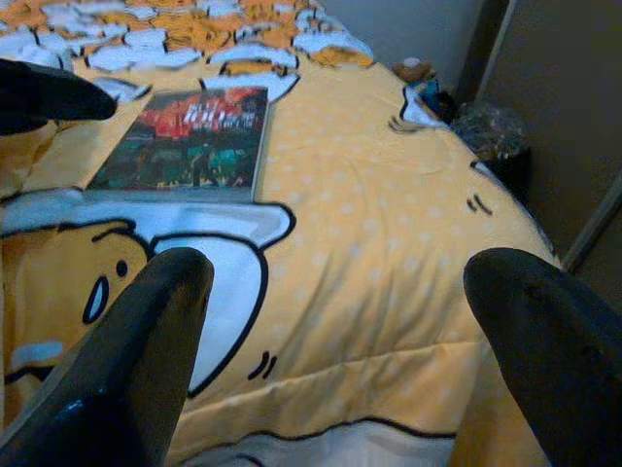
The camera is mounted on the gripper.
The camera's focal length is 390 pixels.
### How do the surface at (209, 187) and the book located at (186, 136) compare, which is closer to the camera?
the surface at (209, 187)

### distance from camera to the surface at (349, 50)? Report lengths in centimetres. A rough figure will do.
72 centimetres

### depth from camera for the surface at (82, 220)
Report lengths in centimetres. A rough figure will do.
31 centimetres

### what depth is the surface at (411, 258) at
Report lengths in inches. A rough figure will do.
12 inches

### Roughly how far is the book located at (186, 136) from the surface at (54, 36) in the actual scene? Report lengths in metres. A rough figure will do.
0.51 metres

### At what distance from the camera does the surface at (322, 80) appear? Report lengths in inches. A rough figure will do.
22 inches

